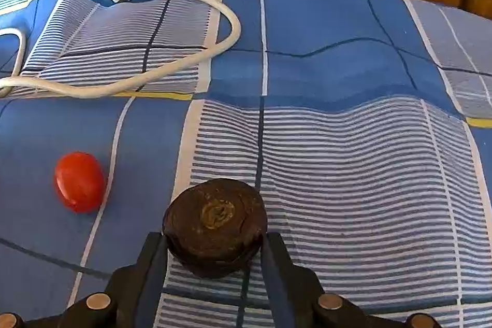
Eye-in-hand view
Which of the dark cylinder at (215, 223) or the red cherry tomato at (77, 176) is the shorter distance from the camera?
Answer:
The dark cylinder.
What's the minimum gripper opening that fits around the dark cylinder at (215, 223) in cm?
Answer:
3.8 cm.
